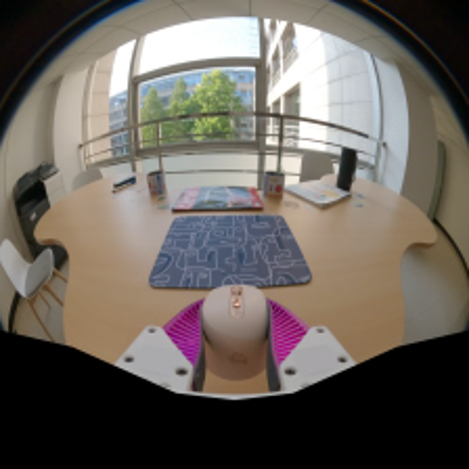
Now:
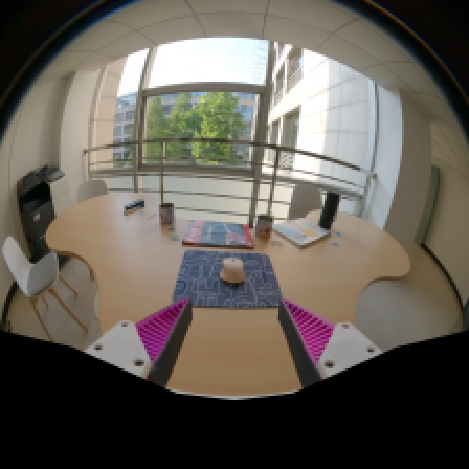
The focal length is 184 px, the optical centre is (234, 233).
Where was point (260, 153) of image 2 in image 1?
[263, 124]
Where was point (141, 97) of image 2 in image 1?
[132, 84]
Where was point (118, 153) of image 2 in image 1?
[112, 141]
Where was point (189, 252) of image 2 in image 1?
[179, 219]
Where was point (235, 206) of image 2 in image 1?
[241, 180]
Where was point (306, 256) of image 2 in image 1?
[329, 218]
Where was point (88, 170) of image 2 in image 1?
[85, 164]
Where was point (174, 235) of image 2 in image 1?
[164, 204]
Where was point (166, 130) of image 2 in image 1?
[161, 111]
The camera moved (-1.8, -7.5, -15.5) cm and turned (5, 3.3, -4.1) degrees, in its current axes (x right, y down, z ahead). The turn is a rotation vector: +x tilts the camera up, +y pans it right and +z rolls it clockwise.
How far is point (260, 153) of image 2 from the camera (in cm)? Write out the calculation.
Match in image 1: (263, 124)
Lens distortion: too large to triangulate
Depth by eye ≈ 190.9 cm
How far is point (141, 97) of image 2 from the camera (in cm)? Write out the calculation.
Match in image 1: (132, 84)
Lens distortion: too large to triangulate
Depth by eye ≈ 157.1 cm
